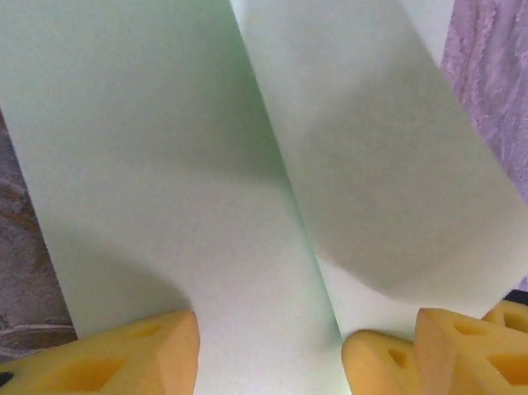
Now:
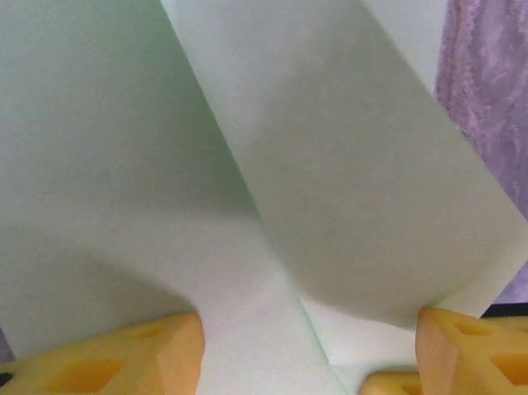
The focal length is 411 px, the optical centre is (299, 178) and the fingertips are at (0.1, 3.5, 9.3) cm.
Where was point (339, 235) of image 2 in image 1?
[373, 218]
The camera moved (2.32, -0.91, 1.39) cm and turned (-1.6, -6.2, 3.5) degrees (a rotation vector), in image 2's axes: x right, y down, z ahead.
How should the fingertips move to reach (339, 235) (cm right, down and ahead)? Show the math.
Match in image 1: (373, 218)
Lens distortion: small
Corrected for the turn = (373, 218) rotated by (1.6, 6.2, -3.5) degrees = (422, 201)
Parallax in x = 422 - 339 = 83 px
Pixels from centre = 422 - 299 = 123 px
Depth = (focal length * move right - pixels from centre * move ahead) / parallax = (411 * 2.32 - 123 * 1.39) / 83 = (953.52 - 170.97) / 83 = 782.55 / 83 = 9.4 cm
Right of the camera = (x - centre x) * depth / focal length = (339 - 299) * 9.4 / 411 = 0.9 cm
Down from the camera = (y - centre y) * depth / focal length = (235 - 178) * 9.4 / 411 = 1.3 cm
Offset = (right, down, depth) - fingertips = (0.9, 1.3, 9.4) - (0.1, 3.5, 9.3) = (0.8, -2.2, 0.1) cm
Between the fingers? no
